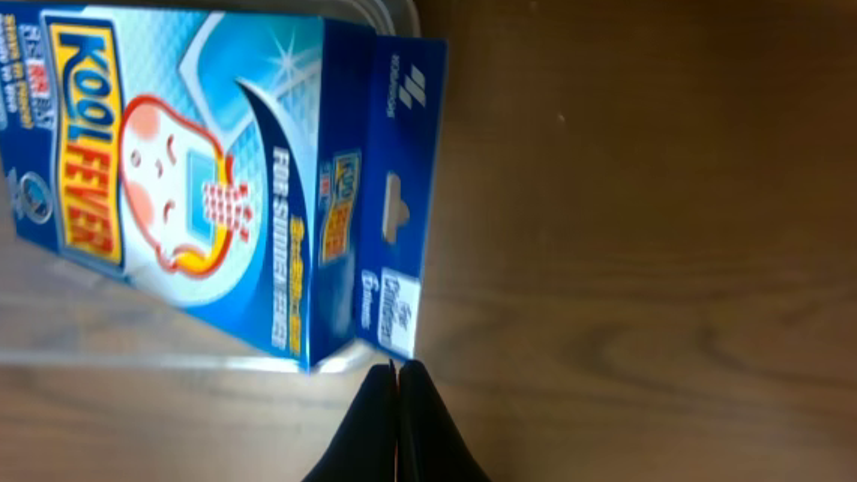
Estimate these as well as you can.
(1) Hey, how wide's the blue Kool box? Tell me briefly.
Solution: Maybe 3.9 inches.
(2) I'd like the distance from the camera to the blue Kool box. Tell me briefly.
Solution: It's about 5.7 inches away.
